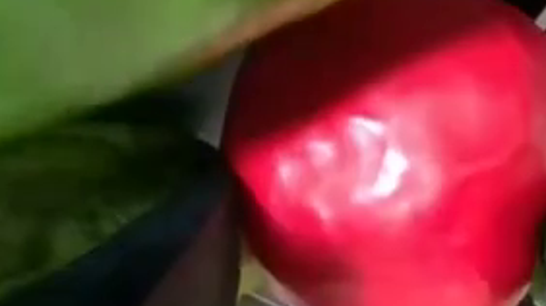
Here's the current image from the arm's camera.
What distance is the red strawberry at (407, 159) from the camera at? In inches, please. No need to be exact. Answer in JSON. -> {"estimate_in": 3}
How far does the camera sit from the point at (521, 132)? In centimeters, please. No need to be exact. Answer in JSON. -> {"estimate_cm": 8}
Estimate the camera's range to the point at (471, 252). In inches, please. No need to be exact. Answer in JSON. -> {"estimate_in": 3}
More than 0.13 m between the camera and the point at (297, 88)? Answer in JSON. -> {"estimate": false}
